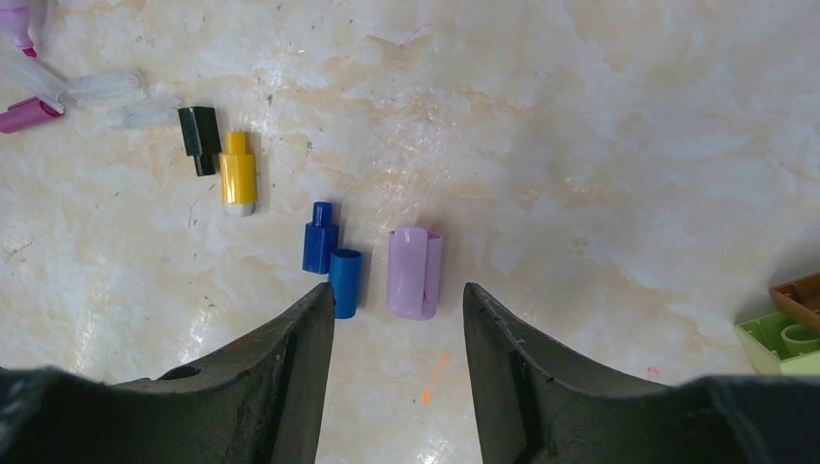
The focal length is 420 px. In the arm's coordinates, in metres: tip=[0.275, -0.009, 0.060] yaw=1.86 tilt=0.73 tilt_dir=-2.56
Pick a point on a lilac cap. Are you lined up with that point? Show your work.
Lilac cap: pixel (414, 258)
Going straight down, the gripper lands at: (420, 268)
Error right in the picture ≈ -0.003 m
Error up in the picture ≈ 0.005 m
Picture right, in the arm's axes = (cos(yaw), sin(yaw)) = (cos(1.86), sin(1.86)) = (-0.285, 0.958)
Picture up, in the arm's axes = (-sin(yaw), cos(yaw)) = (-0.958, -0.285)
Move = error right × picture right + error up × picture up = -0.003 × (-0.285, 0.958) + 0.005 × (-0.958, -0.285) = (-0.004, -0.004) m
New position = tip + move = (0.275, -0.009) + (-0.004, -0.004) = (0.271, -0.013) m
Length of the move = √((-0.004)² + (-0.004)²) = 0.006 m
Lined up (within 0.02 m)? 0.006 < 0.02, so yes
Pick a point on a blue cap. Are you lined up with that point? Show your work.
Blue cap: pixel (345, 258)
Going straight down, the gripper lands at: (420, 268)
Error right in the picture ≈ -0.036 m
Error up in the picture ≈ 0.002 m
Picture right, in the arm's axes = (cos(yaw), sin(yaw)) = (cos(1.86), sin(1.86)) = (-0.285, 0.958)
Picture up, in the arm's axes = (-sin(yaw), cos(yaw)) = (-0.958, -0.285)
Move = error right × picture right + error up × picture up = -0.036 × (-0.285, 0.958) + 0.002 × (-0.958, -0.285) = (0.008, -0.035) m
New position = tip + move = (0.275, -0.009) + (0.008, -0.035) = (0.283, -0.044) m
Length of the move = √(0.008² + (-0.035)²) = 0.036 m
Lined up (within 0.02 m)? 0.036 ≥ 0.02, so no
